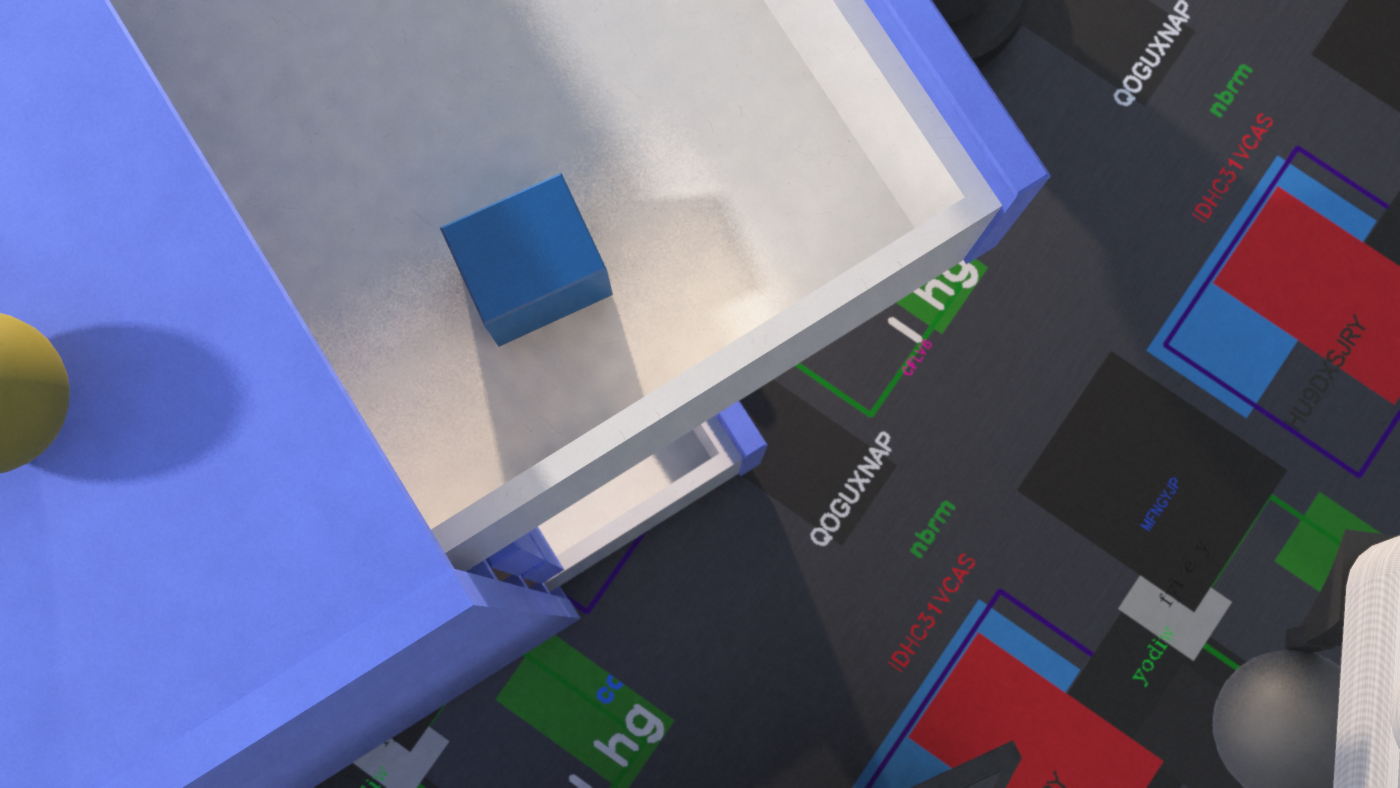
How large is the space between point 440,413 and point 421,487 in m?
0.025

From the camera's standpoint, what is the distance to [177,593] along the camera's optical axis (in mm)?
446

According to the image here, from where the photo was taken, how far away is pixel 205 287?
1.503 feet

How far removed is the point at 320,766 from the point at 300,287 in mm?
256

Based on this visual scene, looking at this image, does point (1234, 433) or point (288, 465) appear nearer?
point (288, 465)

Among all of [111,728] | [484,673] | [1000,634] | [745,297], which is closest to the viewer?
[111,728]

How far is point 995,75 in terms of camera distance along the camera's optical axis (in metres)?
0.918

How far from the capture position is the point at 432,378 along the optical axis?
21.96 inches

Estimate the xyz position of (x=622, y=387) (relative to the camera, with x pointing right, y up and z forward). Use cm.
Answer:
(-2.6, 0.2, 55.8)

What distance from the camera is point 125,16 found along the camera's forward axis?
1.887ft

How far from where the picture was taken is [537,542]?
2.234ft

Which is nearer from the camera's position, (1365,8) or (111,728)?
(111,728)

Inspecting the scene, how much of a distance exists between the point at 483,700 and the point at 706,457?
0.564 feet

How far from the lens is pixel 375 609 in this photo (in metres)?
0.446

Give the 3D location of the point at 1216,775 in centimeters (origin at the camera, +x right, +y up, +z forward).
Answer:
(26.8, -19.8, 86.5)

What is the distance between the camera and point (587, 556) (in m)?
0.793

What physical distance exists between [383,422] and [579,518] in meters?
0.318
